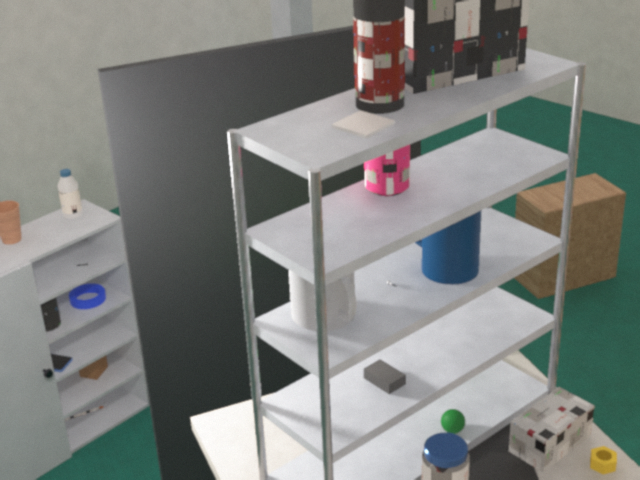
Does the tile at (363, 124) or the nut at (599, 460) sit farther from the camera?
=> That's the nut.
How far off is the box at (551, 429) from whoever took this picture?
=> I'd say 1.56 m.
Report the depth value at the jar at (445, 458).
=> 1.39 m.
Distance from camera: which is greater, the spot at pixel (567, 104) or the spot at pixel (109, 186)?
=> It's the spot at pixel (567, 104).
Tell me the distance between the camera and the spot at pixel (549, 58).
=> 1.46 m.
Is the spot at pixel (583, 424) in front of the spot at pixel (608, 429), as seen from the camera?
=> yes
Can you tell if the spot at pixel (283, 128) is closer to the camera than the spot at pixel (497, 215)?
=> yes
